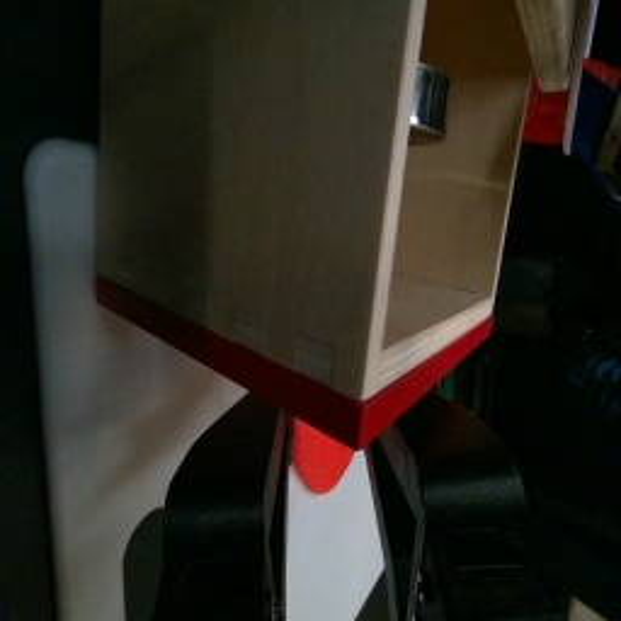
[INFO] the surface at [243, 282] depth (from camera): 79 mm
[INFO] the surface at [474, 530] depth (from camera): 72 mm
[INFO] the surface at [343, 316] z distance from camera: 66 mm
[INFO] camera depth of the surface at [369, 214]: 61 mm
